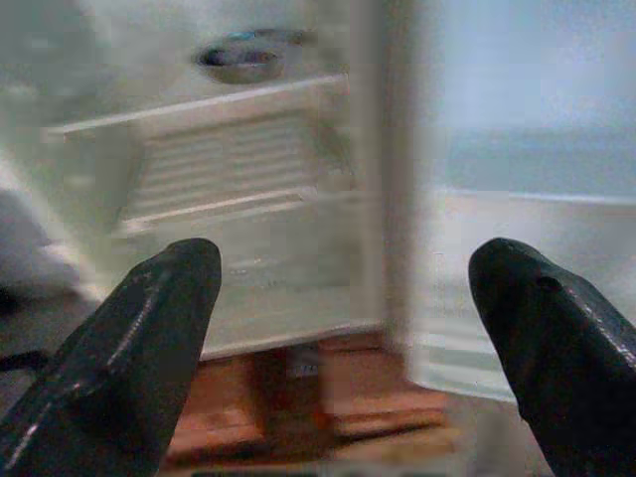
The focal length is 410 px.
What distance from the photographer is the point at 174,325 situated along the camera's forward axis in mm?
73

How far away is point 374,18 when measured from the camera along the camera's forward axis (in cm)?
40.2

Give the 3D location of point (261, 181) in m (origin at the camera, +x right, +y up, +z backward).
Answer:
(-0.091, 0.090, -0.611)

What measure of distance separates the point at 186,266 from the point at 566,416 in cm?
7.3

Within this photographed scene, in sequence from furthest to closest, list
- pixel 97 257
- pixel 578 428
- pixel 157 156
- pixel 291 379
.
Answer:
pixel 291 379 → pixel 157 156 → pixel 97 257 → pixel 578 428

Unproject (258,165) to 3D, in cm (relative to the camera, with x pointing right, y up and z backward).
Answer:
(-10.0, 11.9, -63.9)

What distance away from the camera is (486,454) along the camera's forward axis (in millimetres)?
791

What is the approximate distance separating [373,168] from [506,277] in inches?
17.40

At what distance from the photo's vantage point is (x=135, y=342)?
6.1cm

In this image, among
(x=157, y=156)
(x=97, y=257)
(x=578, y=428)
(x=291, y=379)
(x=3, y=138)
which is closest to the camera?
(x=578, y=428)

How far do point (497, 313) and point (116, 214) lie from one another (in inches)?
22.84

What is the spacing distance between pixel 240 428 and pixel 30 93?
1.973 feet

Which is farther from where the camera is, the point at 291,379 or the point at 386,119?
the point at 291,379

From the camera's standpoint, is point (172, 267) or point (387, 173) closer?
point (172, 267)

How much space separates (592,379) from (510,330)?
0.023m

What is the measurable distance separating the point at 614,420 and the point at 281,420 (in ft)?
2.820

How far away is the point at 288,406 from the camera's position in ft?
2.802

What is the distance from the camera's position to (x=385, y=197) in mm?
500

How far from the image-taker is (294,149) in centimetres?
65.7

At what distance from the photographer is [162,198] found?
23.86 inches

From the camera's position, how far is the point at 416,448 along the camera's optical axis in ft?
2.511

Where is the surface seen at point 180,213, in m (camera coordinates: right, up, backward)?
(-0.204, 0.040, -0.580)

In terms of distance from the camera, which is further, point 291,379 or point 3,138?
point 291,379
